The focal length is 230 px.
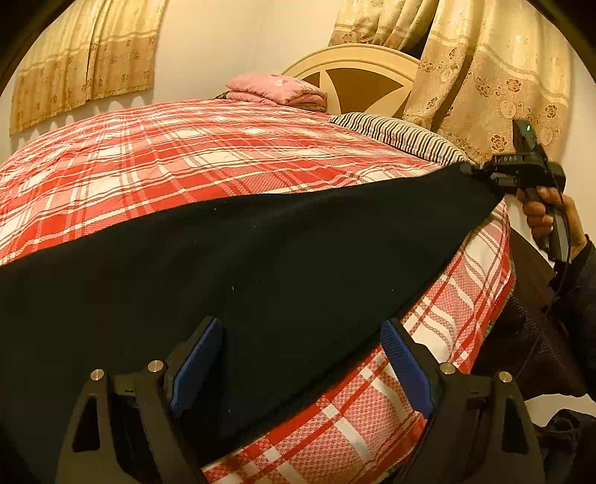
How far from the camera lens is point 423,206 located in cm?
23.7

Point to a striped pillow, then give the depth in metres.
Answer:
(402, 134), 0.719 metres

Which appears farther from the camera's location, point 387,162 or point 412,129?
point 412,129

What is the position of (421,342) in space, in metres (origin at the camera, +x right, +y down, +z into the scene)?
(0.085, 0.060, 0.138)

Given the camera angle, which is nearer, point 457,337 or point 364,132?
point 457,337

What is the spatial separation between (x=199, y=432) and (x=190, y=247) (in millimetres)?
110

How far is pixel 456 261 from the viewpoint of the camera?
19.7cm

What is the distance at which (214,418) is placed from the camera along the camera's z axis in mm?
81

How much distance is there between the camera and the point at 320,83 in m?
1.22

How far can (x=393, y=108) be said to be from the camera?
37.82 inches

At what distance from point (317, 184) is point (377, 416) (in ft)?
0.81

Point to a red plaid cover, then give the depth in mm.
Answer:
(186, 156), 276 mm

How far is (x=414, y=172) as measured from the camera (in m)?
0.38

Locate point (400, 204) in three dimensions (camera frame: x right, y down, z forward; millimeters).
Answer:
(110, -58, 231)

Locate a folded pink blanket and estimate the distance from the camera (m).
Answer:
[276,88], 0.997 m

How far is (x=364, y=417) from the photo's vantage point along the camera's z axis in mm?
99

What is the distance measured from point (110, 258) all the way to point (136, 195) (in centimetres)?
10.2

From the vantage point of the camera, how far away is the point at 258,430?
8.5cm

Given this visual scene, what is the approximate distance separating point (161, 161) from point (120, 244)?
0.616 feet

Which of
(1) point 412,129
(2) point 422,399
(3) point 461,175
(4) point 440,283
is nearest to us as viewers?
(2) point 422,399

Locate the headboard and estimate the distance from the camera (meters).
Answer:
(358, 75), 1.008 meters
